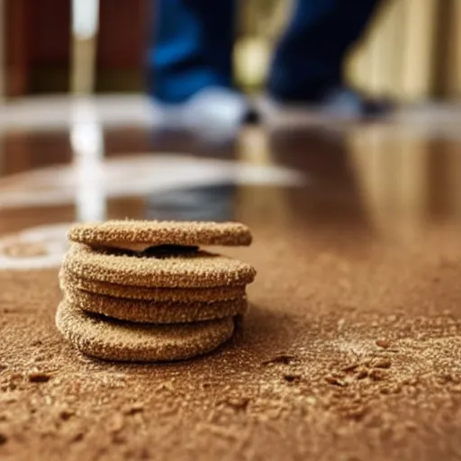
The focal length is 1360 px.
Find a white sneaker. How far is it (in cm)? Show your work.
Position in the image: (203, 113)
Edges: (151, 119), (248, 110)
Size in the image = sqrt((248 - 151)^2 + (119 - 110)^2) = 97 px
True size: about 22.0 cm
Depth = focal length * true size / size in the image = 1360 * 22.0 / 97 = 308.5 cm
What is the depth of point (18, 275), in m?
0.953
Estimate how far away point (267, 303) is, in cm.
88.1
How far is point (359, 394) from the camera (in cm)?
69.4
